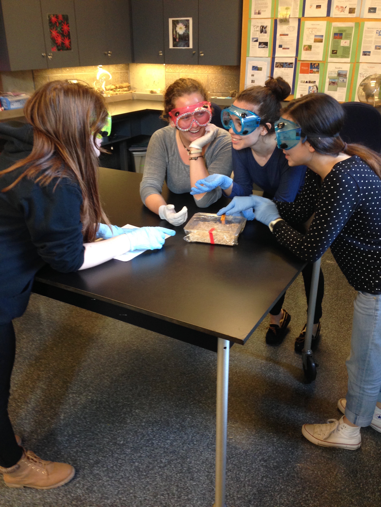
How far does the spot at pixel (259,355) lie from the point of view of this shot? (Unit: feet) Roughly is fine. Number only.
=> 10
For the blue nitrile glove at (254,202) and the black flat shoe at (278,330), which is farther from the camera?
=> black flat shoe
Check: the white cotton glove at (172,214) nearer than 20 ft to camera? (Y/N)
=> Y
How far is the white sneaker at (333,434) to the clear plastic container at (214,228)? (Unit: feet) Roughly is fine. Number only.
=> 3
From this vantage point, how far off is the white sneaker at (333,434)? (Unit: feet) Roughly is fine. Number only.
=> 8
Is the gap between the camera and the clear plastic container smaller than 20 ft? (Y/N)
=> Y
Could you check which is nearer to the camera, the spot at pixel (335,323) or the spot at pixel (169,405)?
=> spot at pixel (169,405)
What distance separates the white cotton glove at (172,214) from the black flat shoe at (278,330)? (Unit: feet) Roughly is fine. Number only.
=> 3
